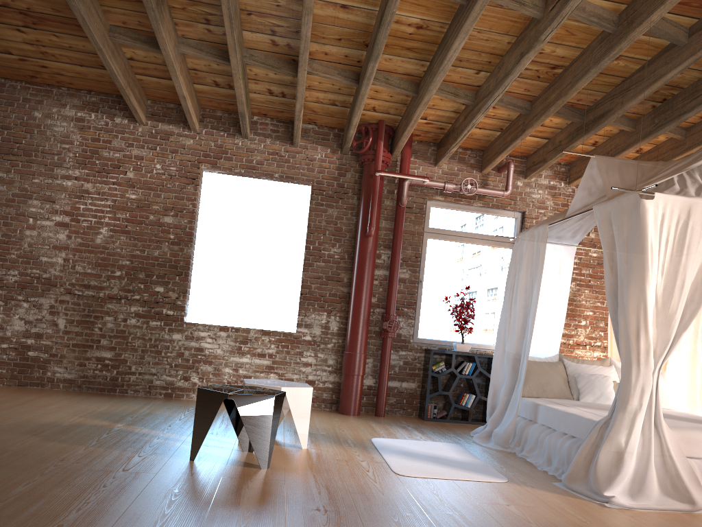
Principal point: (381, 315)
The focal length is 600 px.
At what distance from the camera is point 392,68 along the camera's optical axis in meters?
5.70

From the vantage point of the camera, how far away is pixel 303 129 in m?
7.22

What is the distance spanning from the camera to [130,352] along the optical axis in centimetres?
686

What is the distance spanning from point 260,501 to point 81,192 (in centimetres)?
508

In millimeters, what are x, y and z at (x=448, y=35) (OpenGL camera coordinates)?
(533, 2272, -4903)

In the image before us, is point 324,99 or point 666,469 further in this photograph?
point 324,99

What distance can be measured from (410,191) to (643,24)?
3561 mm

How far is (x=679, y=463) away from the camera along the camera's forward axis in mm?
4101

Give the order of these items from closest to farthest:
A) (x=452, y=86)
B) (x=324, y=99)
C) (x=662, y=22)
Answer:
1. (x=662, y=22)
2. (x=452, y=86)
3. (x=324, y=99)

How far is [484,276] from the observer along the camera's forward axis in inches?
302

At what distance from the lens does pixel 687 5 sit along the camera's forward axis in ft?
14.4

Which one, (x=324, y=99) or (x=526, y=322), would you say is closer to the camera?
(x=526, y=322)

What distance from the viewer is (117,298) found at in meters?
6.85

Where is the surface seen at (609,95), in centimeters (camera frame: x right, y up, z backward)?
(216, 209, -575)

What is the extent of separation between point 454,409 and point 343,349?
1569mm

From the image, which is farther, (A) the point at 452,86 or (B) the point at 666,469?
(A) the point at 452,86

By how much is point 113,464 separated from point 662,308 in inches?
147

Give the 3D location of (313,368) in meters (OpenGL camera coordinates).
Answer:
(-0.80, -0.62, -7.20)

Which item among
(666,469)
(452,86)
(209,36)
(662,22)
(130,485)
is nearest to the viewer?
(130,485)

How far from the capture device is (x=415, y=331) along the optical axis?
7481 millimetres

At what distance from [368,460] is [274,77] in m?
3.93

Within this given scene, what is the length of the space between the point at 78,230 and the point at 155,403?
7.12 ft

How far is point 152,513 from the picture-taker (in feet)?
9.49
